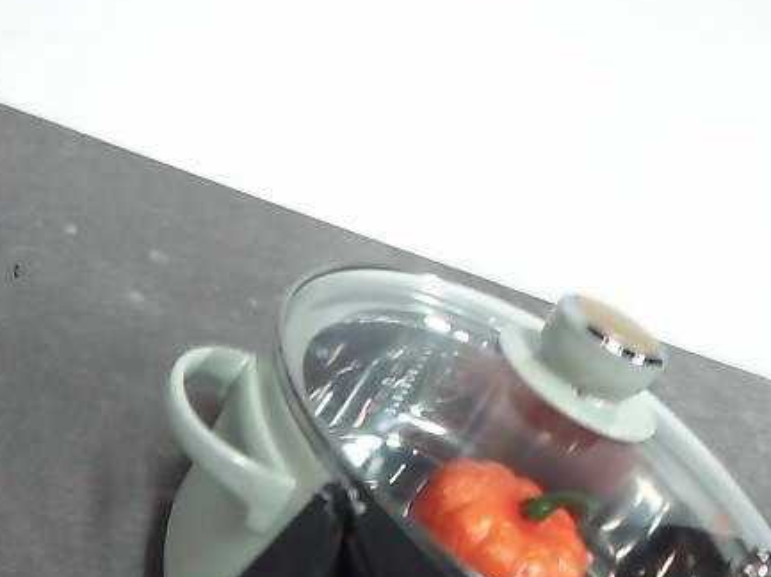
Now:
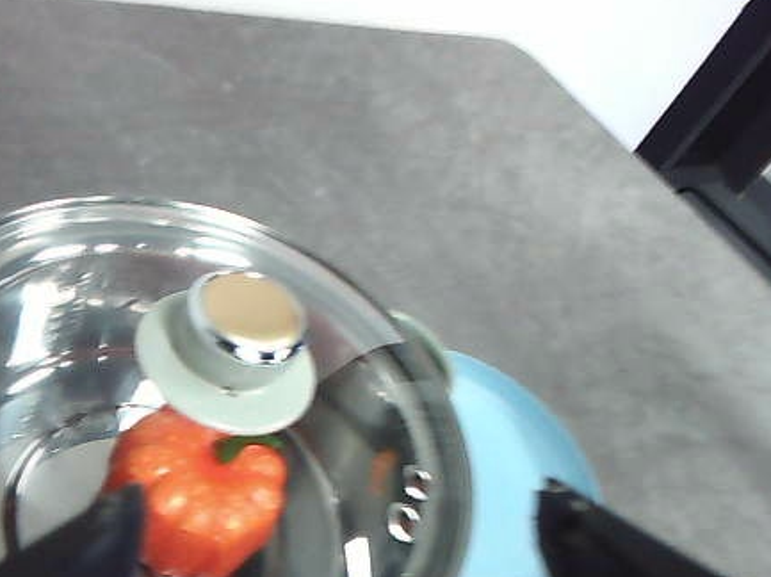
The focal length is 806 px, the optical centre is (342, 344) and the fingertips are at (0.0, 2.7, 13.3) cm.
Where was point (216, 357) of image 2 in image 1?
[584, 343]
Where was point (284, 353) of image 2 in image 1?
[641, 358]
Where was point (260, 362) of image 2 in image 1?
[622, 357]
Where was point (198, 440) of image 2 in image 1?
[509, 489]
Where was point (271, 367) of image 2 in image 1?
[630, 368]
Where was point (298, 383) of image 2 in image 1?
[642, 418]
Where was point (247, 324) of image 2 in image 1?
[614, 325]
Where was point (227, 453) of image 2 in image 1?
[534, 509]
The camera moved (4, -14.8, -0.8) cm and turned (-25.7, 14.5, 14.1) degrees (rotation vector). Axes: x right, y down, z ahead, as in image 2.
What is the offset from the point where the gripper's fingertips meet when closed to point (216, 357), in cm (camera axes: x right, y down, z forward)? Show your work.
Same point in image 1: (584, 343)
Lens distortion: small
With the camera's turn undone = (584, 343) rotated by (25.7, -14.5, -14.1) degrees = (332, -75)
Parallax in y = -75 − 357 = -432 px
Pixels from centre = -75 − 344 = -419 px
Depth = (focal length × move down − pixels from centre × move ahead) / parallax = (806 × (-14.8) − (-419) × (-0.8)) / (-432) = (-11928.8 − 335.2) / (-432) = -12264 / (-432) = 28.4 cm
Right of the camera = (x − centre x) × depth / focal length = (216 − 342) × 28.4 / 806 = -4.4 cm
Down from the camera = (y − centre y) × depth / focal length = (357 − 344) × 28.4 / 806 = 0.5 cm
From the fingertips = (right, down, depth) − fingertips = (-4.4, 0.5, 28.4) − (0.0, 2.7, 13.3) = (-4.4, -2.2, 15.1) cm
If I closed now, would that point be between the fingertips? no
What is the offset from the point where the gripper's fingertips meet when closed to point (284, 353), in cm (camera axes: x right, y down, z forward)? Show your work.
Same point in image 1: (641, 358)
Lens distortion: small
With the camera's turn undone = (641, 358) rotated by (25.7, -14.5, -14.1) degrees = (392, -69)
Parallax in y = -69 − 353 = -422 px
Pixels from centre = -69 − 344 = -413 px
Depth = (focal length × move down − pixels from centre × move ahead) / parallax = (806 × (-14.8) − (-413) × (-0.8)) / (-422) = (-11928.8 − 330.4) / (-422) = -12259.2 / (-422) = 29.1 cm
Right of the camera = (x − centre x) × depth / focal length = (284 − 342) × 29.1 / 806 = -2.1 cm
Down from the camera = (y − centre y) × depth / focal length = (353 − 344) × 29.1 / 806 = 0.3 cm
From the fingertips = (right, down, depth) − fingertips = (-2.1, 0.3, 29.1) − (0.0, 2.7, 13.3) = (-2.1, -2.4, 15.8) cm
If I closed now, would that point be between the fingertips? no
